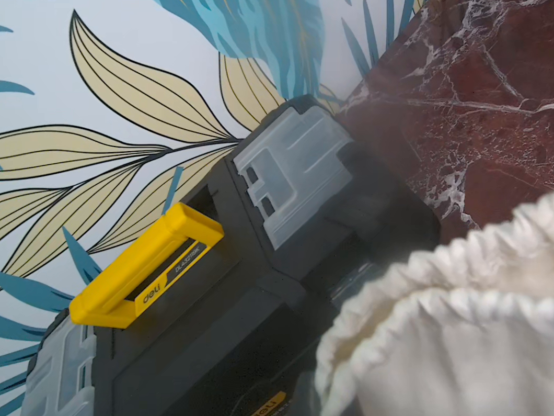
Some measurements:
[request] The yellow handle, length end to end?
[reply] 12.5 cm
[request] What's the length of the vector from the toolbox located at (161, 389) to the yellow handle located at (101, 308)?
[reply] 7.8 cm
